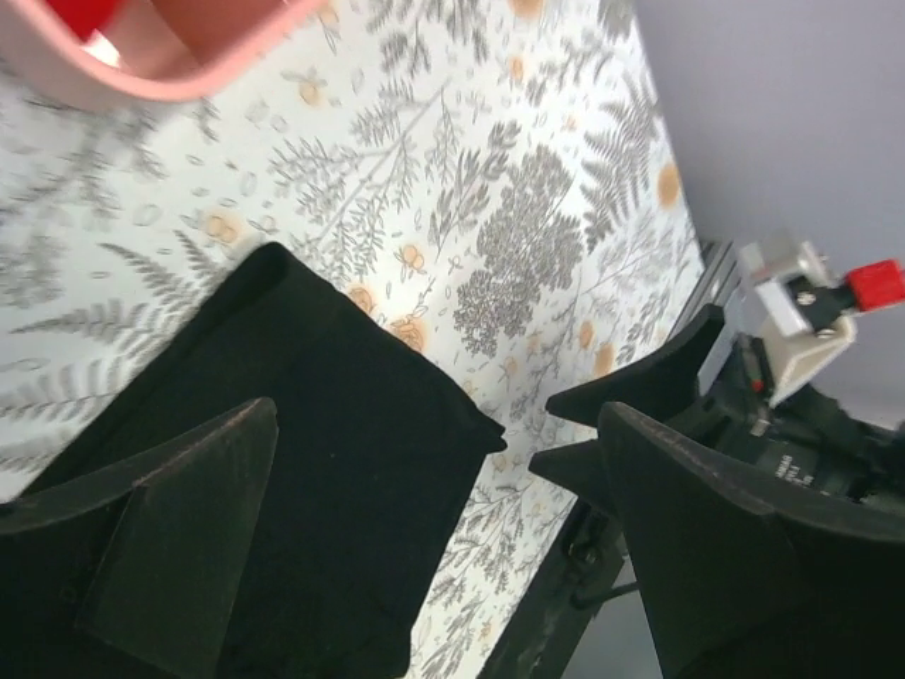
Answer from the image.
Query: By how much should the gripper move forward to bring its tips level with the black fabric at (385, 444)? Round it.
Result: 8 cm
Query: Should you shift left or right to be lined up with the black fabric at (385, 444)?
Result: Left
